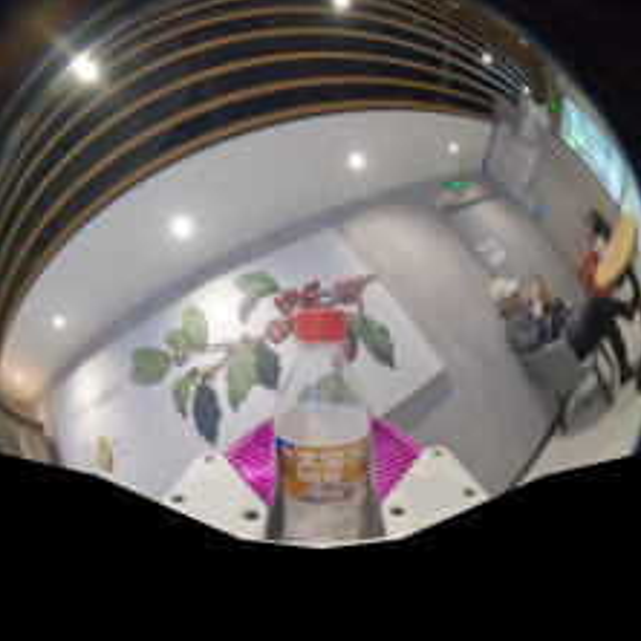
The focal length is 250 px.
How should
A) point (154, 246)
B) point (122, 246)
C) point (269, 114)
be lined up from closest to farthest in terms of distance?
point (269, 114) < point (122, 246) < point (154, 246)

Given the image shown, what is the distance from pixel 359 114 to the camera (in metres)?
1.269

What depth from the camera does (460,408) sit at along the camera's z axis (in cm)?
118.2

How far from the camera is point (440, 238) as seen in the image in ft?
5.787

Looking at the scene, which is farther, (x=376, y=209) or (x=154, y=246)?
(x=376, y=209)

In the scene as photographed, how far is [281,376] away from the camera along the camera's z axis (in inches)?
49.85

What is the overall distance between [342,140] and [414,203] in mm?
901

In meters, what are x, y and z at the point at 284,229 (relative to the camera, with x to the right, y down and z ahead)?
(-0.268, -0.677, 1.787)

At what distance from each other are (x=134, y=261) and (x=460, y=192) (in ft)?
9.852

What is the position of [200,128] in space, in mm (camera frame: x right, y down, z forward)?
(-686, -1096, 988)

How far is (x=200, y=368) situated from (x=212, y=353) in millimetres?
108

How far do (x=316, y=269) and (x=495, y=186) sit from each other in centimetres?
278.7

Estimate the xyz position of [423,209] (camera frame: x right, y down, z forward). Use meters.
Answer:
(0.896, -0.970, 1.927)

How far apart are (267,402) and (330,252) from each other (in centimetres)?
102.0

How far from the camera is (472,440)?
109.4 centimetres

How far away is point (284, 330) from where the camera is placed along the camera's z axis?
4.541 feet

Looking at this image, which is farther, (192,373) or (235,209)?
(235,209)

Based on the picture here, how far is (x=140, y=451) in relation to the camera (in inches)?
40.97

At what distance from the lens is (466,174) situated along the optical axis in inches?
92.49

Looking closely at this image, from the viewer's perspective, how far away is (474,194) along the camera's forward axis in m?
2.132

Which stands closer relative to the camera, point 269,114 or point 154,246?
point 269,114

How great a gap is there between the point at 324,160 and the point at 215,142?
0.780m

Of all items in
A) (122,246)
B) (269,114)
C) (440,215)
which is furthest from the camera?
(440,215)
